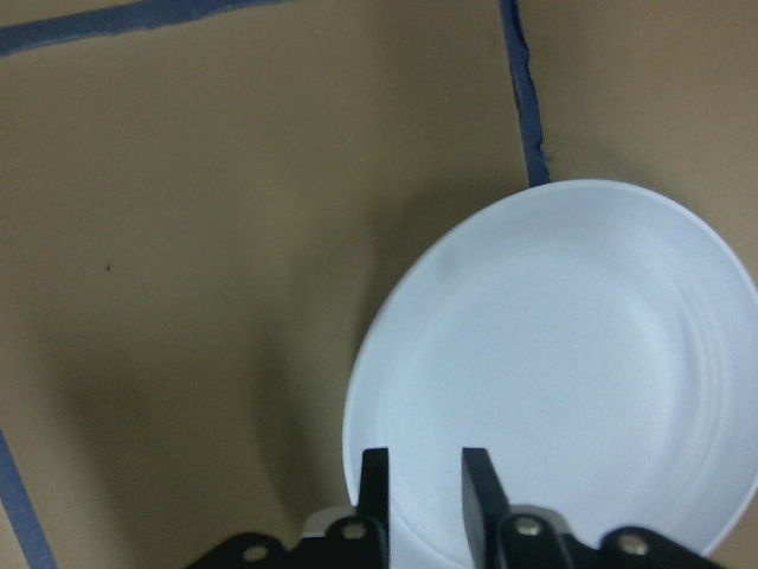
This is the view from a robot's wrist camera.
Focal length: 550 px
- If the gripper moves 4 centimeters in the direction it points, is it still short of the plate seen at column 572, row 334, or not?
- yes
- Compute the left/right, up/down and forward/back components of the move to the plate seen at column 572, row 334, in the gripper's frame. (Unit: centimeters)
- right 7.5 centimeters, up 2.4 centimeters, forward 9.7 centimeters
